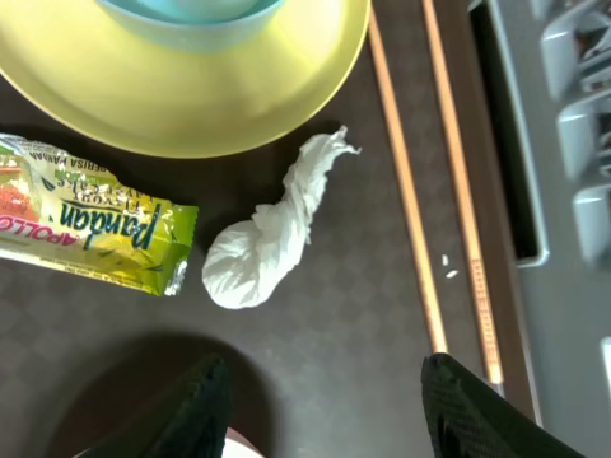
Input: In a sideways sweep starting at the far left edge of the camera view, does the gripper line up with the edge-cropped snack wrapper after or before its current spot? Return JSON.
Output: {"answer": "before"}
Input: After giving the photo a quarter turn to the right, is the gripper below or above the edge-cropped snack wrapper? Return JSON.
Output: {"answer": "below"}
